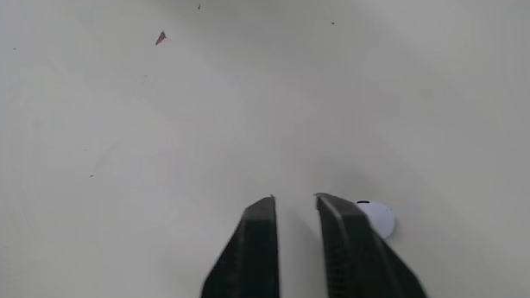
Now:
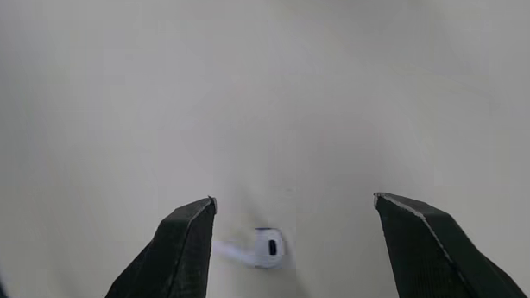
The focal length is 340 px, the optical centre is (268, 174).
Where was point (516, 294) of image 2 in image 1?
on the gripper
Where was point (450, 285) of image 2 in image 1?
on the gripper
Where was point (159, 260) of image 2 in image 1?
on the gripper
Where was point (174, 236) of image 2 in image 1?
on the gripper
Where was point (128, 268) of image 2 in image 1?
on the gripper
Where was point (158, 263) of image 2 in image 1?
on the gripper
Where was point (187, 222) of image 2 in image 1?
on the gripper
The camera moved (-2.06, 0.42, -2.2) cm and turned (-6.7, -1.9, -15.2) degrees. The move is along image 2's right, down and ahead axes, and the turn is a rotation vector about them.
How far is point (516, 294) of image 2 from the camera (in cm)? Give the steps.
Same point in image 1: it moves with the camera, so can't triangulate
Depth by eye ≈ 6.1 cm
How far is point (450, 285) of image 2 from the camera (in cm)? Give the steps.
Same point in image 1: it moves with the camera, so can't triangulate
Depth by eye ≈ 6.4 cm
